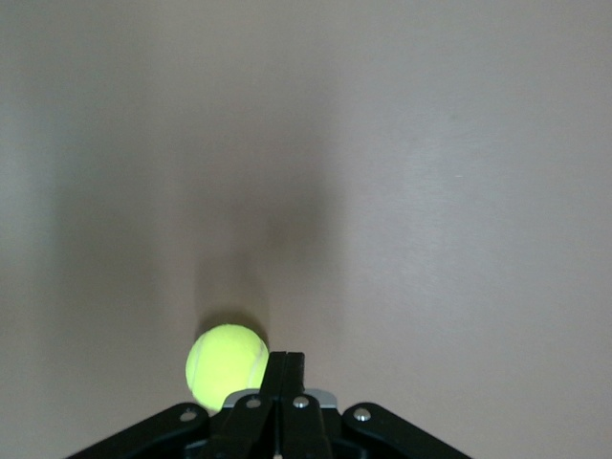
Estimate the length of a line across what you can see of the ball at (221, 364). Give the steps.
True size ≈ 5.8 cm
Edge pixels: (187, 384), (264, 341)
Size in pixels = √((264 − 187)² + (384 − 341)²) = 88 px
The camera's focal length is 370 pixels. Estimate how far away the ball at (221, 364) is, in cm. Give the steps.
Depth = focal length × true size / size in pixels = 370 × 5.8 / 88 = 24.4 cm
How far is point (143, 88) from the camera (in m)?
0.264
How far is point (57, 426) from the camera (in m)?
0.316
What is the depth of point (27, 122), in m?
0.278
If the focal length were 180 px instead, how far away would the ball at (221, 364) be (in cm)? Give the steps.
Depth = focal length × true size / size in pixels = 180 × 5.8 / 88 = 11.9 cm
